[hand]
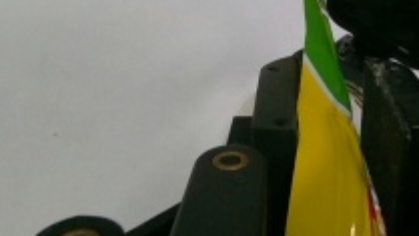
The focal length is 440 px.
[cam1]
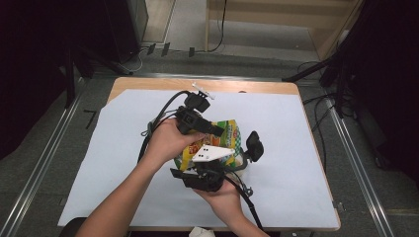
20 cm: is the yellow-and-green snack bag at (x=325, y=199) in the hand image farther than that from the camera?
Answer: nope
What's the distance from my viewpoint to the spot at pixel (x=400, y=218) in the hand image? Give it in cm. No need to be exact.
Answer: The spot at pixel (x=400, y=218) in the hand image sits about 8 cm away.
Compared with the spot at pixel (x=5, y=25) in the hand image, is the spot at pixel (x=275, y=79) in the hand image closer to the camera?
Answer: yep
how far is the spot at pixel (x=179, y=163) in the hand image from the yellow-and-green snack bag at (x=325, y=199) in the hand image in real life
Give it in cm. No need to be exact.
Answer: ~19 cm
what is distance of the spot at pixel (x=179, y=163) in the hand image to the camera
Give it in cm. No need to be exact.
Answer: The camera is 27 cm from the spot at pixel (x=179, y=163) in the hand image.
